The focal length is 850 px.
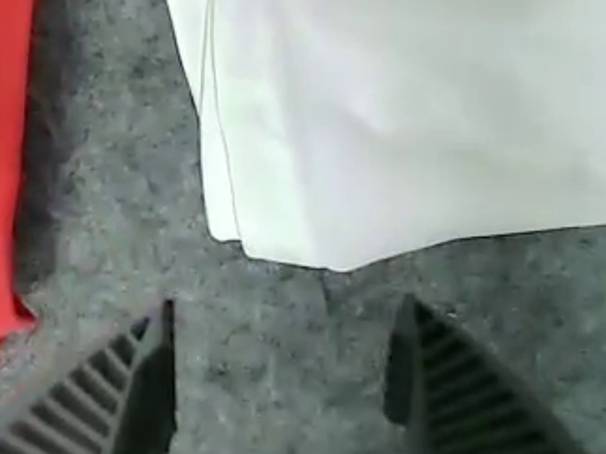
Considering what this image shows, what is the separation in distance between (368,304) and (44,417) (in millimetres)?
121

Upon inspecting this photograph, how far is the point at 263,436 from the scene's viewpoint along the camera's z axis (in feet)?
0.755

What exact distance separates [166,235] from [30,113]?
0.141ft

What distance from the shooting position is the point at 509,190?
19.3 centimetres

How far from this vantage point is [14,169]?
161 millimetres

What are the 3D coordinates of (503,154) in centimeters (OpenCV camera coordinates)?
(4.3, -1.6, 18.8)

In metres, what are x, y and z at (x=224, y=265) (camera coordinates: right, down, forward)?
(-0.019, 0.009, 0.209)

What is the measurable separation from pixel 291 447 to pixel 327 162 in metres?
0.086

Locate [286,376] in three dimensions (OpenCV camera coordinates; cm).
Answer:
(-0.5, 3.8, 22.3)

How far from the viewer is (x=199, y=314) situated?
0.703 ft

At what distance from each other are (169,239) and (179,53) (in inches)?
1.84

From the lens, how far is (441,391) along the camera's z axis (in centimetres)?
10.8

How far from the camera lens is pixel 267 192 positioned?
18.9cm

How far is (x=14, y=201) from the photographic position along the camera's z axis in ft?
0.541

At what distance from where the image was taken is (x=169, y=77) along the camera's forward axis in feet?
0.610

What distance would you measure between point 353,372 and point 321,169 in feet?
0.204

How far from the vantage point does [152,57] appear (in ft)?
0.603

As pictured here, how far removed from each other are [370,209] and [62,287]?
3.10 inches
